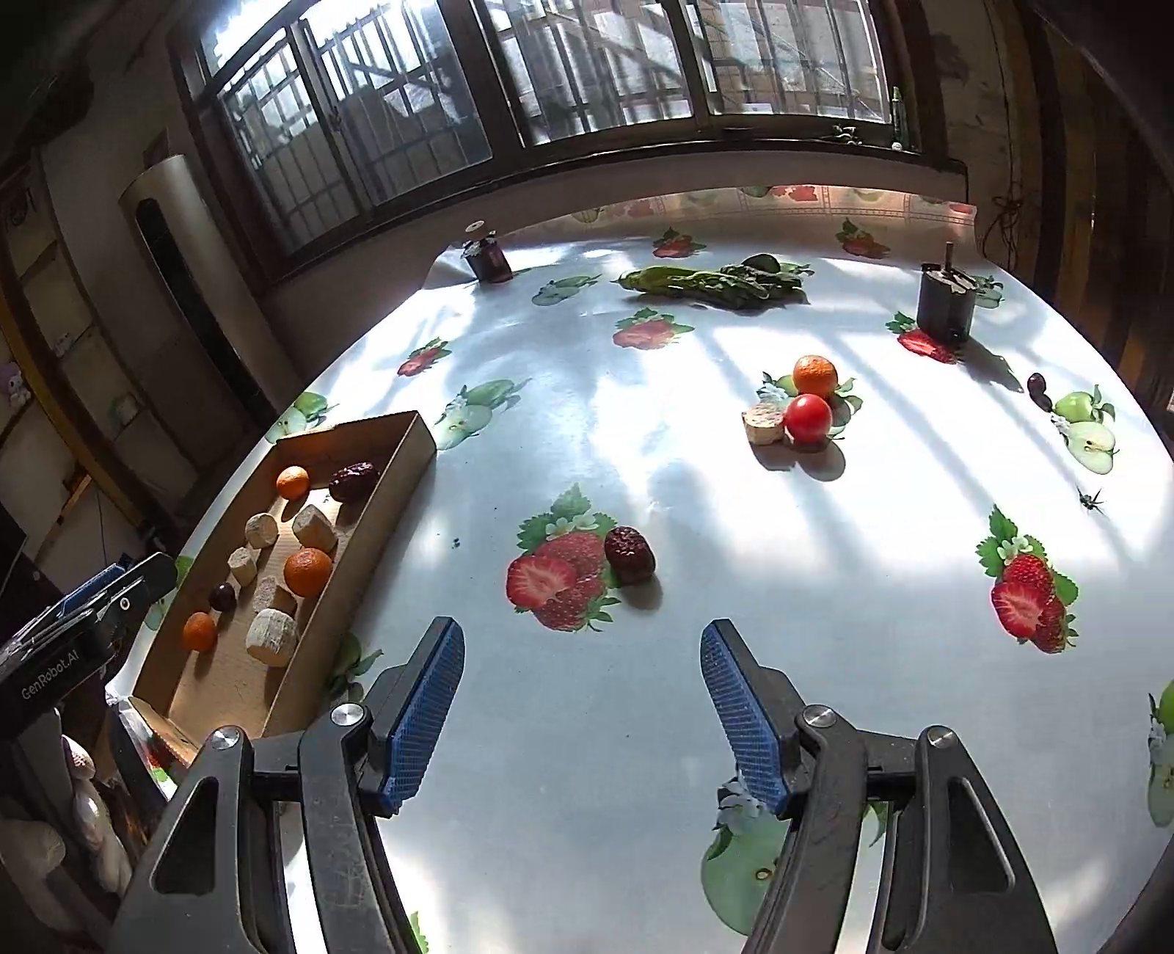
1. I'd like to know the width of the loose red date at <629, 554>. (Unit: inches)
0.8 in.
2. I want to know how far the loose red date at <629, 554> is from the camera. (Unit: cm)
21.5 cm.
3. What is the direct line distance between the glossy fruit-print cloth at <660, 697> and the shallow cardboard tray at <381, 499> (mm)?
213 mm.
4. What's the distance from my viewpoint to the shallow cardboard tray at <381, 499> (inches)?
11.0 in.
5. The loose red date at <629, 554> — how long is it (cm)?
3.1 cm.
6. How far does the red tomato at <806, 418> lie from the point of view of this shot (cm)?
23.9 cm.
